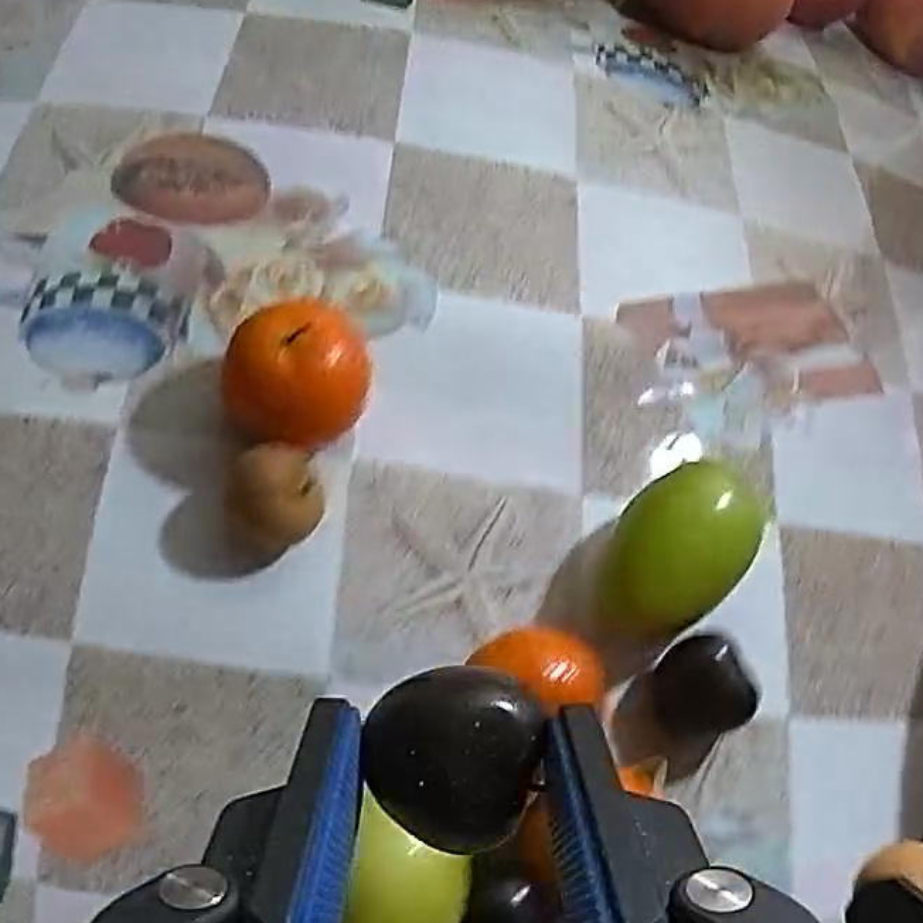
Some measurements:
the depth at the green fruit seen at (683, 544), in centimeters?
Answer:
Roughly 21.4 cm.
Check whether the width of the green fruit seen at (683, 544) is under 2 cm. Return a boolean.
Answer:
False
